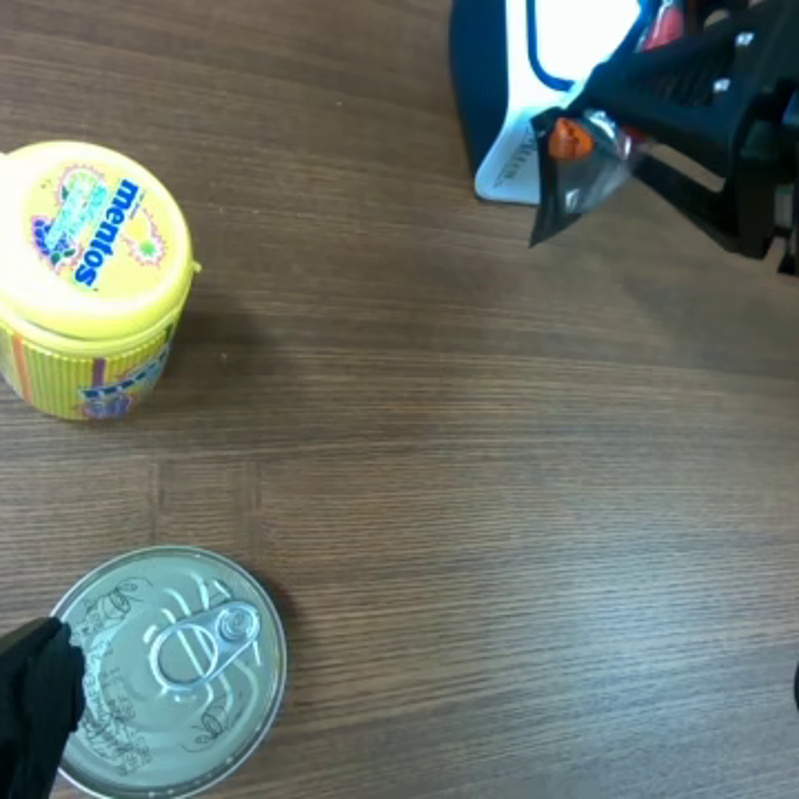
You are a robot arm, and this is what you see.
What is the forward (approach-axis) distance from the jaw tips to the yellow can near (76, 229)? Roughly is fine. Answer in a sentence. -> The forward offset of the yellow can near (76, 229) from the gripper's fingertips along the gripper's axis is 11 cm.
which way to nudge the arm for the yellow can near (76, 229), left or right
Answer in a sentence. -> Measured against the claw, the yellow can near (76, 229) lies left.
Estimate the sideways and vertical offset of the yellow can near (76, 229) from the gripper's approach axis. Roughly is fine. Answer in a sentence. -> The alignment correction needed for the yellow can near (76, 229) in gripper coordinates is 9 cm left and 3 cm up.
